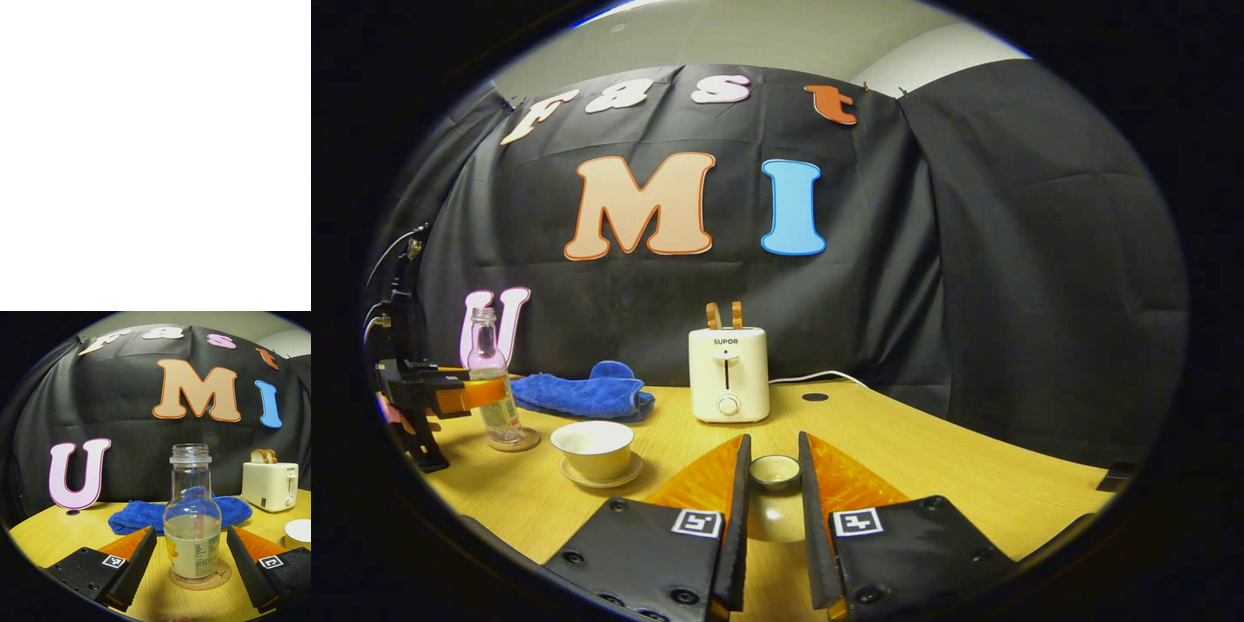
[request] Depth to the surface at 278,492, please. Report lengths in inches. Round it.
[reply] 10
[request] Find out if the surface at 135,489 is farther than 10 in from the camera
Answer yes or no.
[reply] Yes.
[request] distance the surface at 249,526 and the surface at 224,457
Report lengths in inches. Round it.
[reply] 13
[request] What's the distance to the surface at 224,457 from the camera position (inches)? Round it.
[reply] 19
